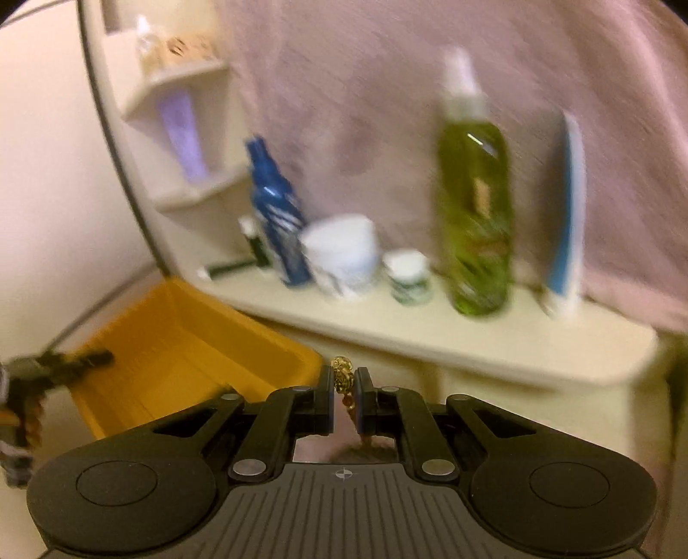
Q1. Which has more distance from the camera: the green bottle at (475, 214) or point (293, 274)?
A1. point (293, 274)

Q2. If you stretched a string from the blue spray bottle at (277, 214) straight to the small pot at (409, 275), how long would it be?
A2. 5.2 inches

Q3. How far from point (333, 519) is the cream shelf at (430, 339)?
A3. 7.4 inches

Q4. Depth to point (333, 519), please.
A4. 1.7 inches

